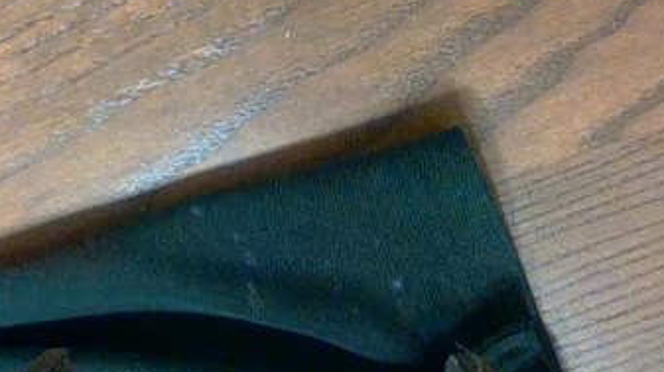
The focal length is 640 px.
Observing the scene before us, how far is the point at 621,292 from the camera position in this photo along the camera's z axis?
7.87 inches

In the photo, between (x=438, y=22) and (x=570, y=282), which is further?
(x=570, y=282)

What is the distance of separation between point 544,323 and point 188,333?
0.11 m

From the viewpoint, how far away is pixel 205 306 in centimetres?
19.6

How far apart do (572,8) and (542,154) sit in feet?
0.13

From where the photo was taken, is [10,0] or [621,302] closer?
[10,0]

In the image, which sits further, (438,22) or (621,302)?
(621,302)

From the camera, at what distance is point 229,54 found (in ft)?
0.60

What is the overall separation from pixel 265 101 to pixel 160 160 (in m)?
0.04

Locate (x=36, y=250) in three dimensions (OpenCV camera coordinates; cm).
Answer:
(-9.7, 2.1, 20.1)

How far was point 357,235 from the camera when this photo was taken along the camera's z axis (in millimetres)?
191

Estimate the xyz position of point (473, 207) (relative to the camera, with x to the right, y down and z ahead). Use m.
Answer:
(0.040, 0.006, 0.191)

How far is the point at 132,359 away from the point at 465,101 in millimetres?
129

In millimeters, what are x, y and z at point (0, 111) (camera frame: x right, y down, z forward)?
(-103, -23, 188)

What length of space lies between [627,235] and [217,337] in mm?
125

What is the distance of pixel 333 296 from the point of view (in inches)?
7.69

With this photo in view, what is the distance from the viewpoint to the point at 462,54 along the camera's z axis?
18.2 centimetres

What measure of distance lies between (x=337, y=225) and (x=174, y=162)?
5.3cm

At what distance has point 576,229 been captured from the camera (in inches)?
7.67

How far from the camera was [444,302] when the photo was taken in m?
0.20

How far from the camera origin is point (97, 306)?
19.8 cm
